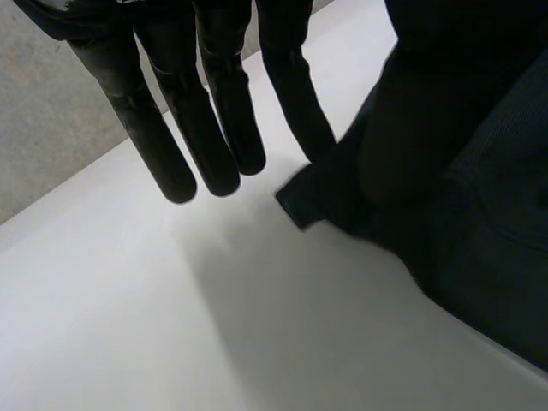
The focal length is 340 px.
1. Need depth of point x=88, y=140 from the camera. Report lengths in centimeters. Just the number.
53.0
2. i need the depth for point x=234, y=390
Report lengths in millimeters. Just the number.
147
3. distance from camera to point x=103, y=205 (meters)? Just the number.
0.375
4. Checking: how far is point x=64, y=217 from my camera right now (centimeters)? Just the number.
41.1
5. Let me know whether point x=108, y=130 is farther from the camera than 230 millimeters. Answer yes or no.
yes
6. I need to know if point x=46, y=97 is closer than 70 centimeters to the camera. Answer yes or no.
yes
